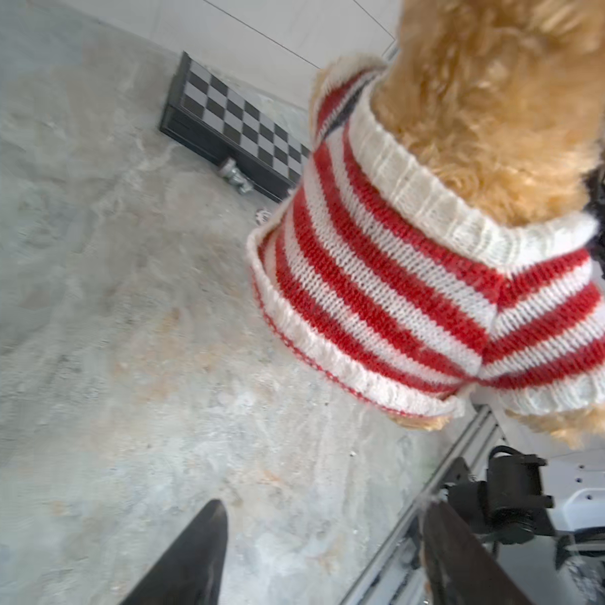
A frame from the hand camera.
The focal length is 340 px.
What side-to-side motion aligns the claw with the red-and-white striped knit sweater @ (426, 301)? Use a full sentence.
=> The lateral offset of the red-and-white striped knit sweater @ (426, 301) from the gripper fingertips is 4cm right.
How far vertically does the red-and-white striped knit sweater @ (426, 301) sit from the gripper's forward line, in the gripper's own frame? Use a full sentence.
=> In the eye-in-hand camera, the up/down gap between the gripper's aim and the red-and-white striped knit sweater @ (426, 301) is 4cm up.
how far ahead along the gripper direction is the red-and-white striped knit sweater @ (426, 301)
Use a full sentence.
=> The fingertips would draw level with the red-and-white striped knit sweater @ (426, 301) after a forward move of 5cm.
